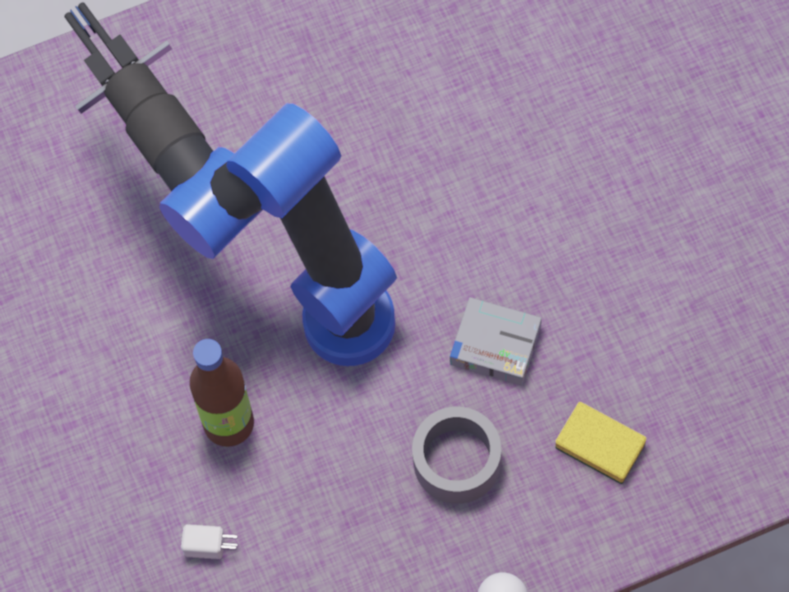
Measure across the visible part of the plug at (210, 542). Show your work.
Real size ≈ 6.3 cm
Opposite edges: (182, 540), (236, 544)
Apparent size = √((236 - 182)² + (544 - 540)²) = 54 px
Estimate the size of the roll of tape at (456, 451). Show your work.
Real size ≈ 10.9 cm
Opposite edges: (456, 407), (456, 503)
Apparent size = 503 - 407 = 96 px
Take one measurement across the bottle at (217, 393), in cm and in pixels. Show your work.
Real size ≈ 5.9 cm
Opposite edges: (194, 401), (244, 384)
Apparent size = √((244 - 194)² + (401 - 384)²) = 53 px
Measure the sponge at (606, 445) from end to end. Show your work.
Real size ≈ 9.0 cm
Opposite edges: (565, 423), (635, 461)
Apparent size = √((635 - 565)² + (461 - 423)²) = 80 px
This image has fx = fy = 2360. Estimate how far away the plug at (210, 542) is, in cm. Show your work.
Depth = focal length × real size / apparent size = 2360 × 6.3 / 54 = 275.3 cm
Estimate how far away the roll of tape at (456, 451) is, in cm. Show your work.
Depth = focal length × real size / apparent size = 2360 × 10.9 / 96 = 268.0 cm
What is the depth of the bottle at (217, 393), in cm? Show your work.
Depth = focal length × real size / apparent size = 2360 × 5.9 / 53 = 262.7 cm
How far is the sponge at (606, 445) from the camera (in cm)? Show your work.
Depth = focal length × real size / apparent size = 2360 × 9.0 / 80 = 265.5 cm
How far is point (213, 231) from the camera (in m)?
2.493
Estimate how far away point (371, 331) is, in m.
2.737
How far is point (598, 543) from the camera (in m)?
2.669
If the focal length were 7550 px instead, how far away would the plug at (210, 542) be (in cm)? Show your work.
Depth = focal length × real size / apparent size = 7550 × 6.3 / 54 = 880.8 cm
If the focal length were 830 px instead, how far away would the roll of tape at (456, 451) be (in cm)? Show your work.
Depth = focal length × real size / apparent size = 830 × 10.9 / 96 = 94.2 cm
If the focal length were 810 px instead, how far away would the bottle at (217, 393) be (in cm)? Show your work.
Depth = focal length × real size / apparent size = 810 × 5.9 / 53 = 90.2 cm
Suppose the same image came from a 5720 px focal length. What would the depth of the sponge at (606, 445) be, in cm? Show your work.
Depth = focal length × real size / apparent size = 5720 × 9.0 / 80 = 643.5 cm
